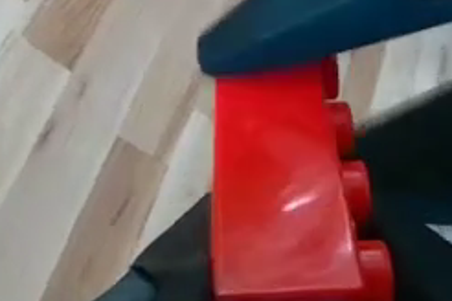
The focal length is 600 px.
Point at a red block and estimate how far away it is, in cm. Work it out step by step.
Pixel: (300, 278)
Edge pixels: (213, 247), (357, 234)
Size in the image = sqrt((357 - 213)^2 + (247 - 234)^2) = 145 px
Physical size: about 2.0 cm
Depth = focal length * physical size / size in the image = 600 * 2.0 / 145 = 8.3 cm
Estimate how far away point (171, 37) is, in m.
0.416
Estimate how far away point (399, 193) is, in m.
0.138
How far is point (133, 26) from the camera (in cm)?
39.7
